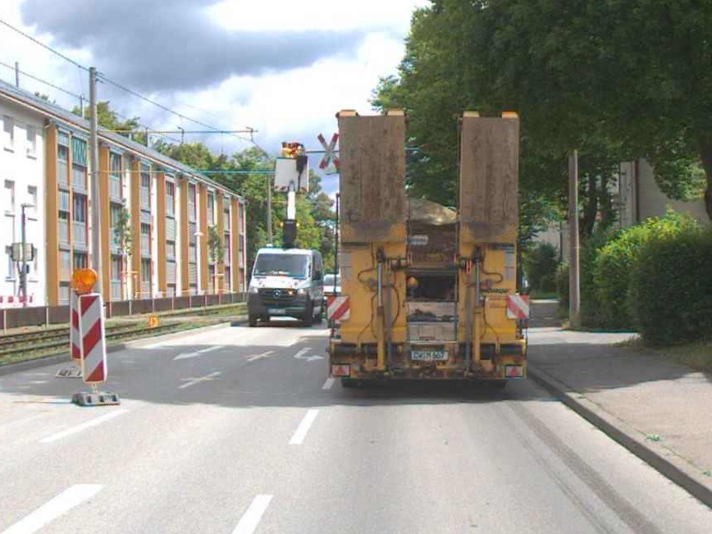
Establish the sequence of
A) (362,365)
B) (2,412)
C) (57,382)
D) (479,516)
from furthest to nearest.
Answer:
(57,382), (362,365), (2,412), (479,516)

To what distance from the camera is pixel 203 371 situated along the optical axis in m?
21.9

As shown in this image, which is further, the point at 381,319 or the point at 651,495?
the point at 381,319

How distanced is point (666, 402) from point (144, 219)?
213ft

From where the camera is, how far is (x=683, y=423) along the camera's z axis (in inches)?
510

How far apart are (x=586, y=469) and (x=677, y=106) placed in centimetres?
1170

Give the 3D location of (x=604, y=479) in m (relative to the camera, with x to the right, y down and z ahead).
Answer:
(1.91, 1.56, 10.10)

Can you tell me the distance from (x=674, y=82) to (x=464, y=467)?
37.8ft

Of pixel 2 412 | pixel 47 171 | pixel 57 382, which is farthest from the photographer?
pixel 47 171

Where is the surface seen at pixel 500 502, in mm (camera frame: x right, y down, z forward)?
(1003, 1547, 9095)

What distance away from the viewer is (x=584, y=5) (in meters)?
19.7

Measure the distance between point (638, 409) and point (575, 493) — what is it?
16.3 ft

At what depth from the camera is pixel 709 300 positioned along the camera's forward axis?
76.2 ft

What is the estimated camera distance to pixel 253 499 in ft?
30.5

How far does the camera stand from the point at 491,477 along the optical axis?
10.2 m

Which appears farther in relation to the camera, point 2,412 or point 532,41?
point 532,41

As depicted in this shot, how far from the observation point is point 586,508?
8.91m

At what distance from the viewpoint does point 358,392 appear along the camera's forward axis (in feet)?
59.7

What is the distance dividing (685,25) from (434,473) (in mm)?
10770

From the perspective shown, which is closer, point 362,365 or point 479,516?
point 479,516

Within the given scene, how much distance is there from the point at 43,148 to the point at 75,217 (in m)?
4.57

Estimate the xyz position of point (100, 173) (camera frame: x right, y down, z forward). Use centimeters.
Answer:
(-1343, -470, 7068)

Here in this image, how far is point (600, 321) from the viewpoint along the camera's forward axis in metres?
34.0
